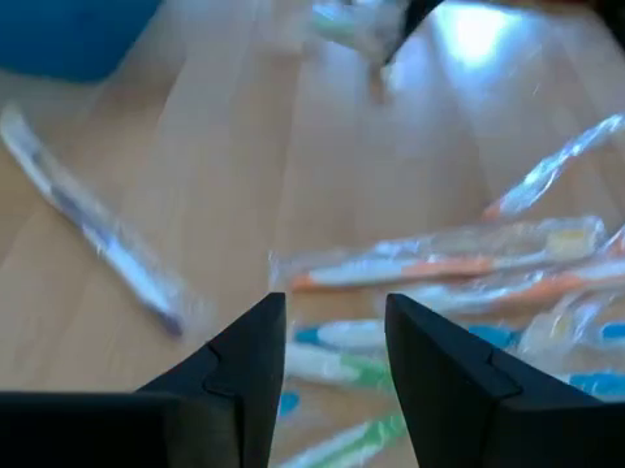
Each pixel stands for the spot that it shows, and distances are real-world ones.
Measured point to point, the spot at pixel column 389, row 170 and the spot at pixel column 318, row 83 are 10.6 centimeters apart.
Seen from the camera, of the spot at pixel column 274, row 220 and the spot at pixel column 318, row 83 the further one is the spot at pixel column 318, row 83.
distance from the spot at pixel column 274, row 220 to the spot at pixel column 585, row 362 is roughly 18.1 centimeters
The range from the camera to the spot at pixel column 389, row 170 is 29.2 centimeters.
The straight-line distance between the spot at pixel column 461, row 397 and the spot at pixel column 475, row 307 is 17.0 centimeters.
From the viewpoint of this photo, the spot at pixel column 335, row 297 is 22.7 centimeters away.
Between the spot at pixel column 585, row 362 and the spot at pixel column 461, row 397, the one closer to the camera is the spot at pixel column 461, row 397.
